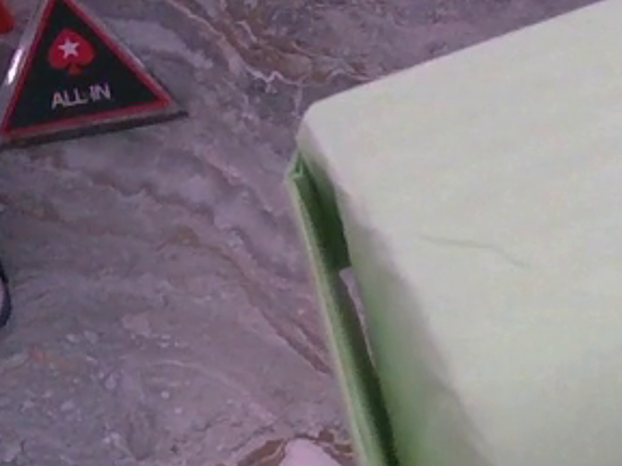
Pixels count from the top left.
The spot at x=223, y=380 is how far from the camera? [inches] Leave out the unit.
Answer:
11.7
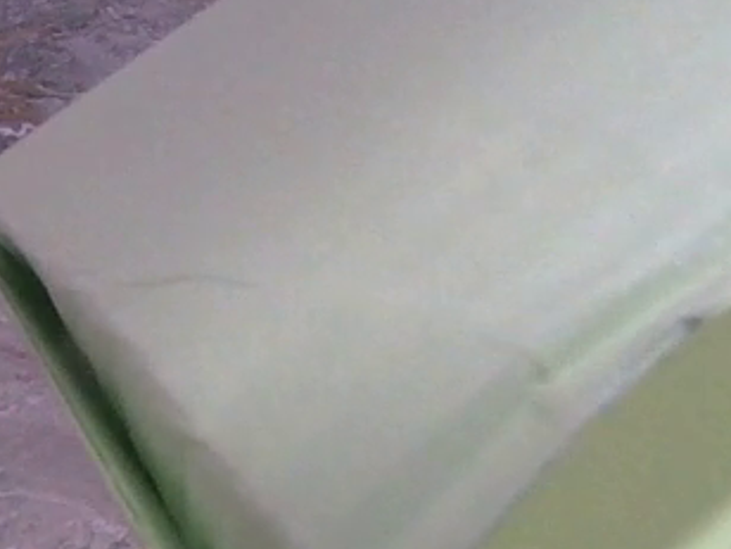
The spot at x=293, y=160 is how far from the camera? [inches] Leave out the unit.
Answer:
2.3
